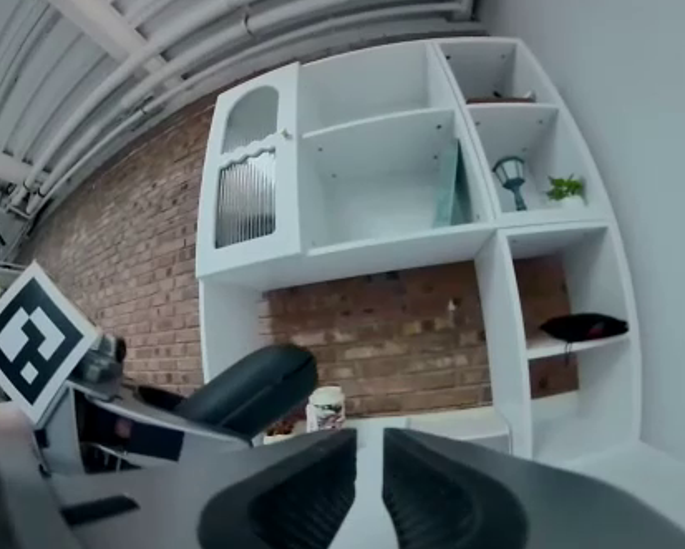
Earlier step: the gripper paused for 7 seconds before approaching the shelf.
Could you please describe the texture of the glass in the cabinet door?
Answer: The glass has a ribbed texture with vertical lines.
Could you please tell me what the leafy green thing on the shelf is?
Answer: A small potted plant.
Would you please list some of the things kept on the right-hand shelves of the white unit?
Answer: A small lantern, a green plant and a black pouch-like item.
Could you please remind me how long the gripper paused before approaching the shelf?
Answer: The gripper paused for 7 seconds.
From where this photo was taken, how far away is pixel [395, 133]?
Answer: 60.2 cm
